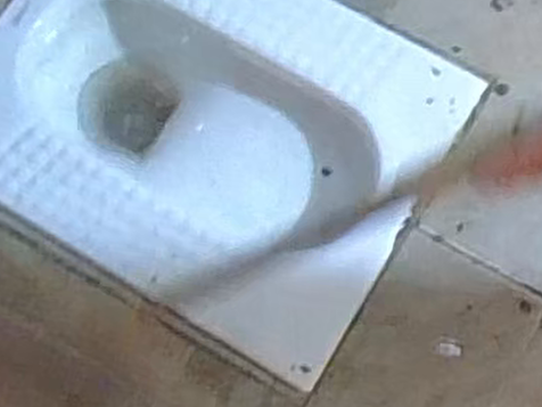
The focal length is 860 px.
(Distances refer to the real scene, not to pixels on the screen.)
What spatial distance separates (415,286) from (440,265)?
0.04 metres

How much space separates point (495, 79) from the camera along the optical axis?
0.95m

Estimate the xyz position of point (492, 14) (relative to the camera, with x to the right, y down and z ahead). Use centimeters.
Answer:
(25.3, -21.6, 97.9)

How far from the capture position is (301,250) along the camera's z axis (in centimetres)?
93.2

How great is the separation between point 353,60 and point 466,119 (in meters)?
0.14

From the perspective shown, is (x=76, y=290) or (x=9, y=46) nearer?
(x=76, y=290)

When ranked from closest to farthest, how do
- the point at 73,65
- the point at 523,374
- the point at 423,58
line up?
1. the point at 523,374
2. the point at 423,58
3. the point at 73,65

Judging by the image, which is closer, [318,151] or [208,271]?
[208,271]

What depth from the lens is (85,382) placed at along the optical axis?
0.87 meters

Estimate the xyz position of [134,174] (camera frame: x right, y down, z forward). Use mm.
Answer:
(-150, -31, 955)

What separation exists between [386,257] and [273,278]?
0.399 feet

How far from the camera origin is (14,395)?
35.18 inches

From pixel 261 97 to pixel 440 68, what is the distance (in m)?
0.22

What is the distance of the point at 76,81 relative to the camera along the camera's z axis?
1.07 m

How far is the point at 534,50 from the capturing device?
95.8 cm

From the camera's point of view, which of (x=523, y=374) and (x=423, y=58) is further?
(x=423, y=58)

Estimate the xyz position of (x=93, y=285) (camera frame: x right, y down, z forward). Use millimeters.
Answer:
(-184, 85, 901)

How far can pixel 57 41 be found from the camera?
3.399 ft

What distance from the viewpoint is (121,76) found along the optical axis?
1112 millimetres

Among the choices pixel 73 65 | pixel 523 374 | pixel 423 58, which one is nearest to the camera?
pixel 523 374

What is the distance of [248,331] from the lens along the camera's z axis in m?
0.89

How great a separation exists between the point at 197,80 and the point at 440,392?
1.570 ft

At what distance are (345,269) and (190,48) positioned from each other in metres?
0.33
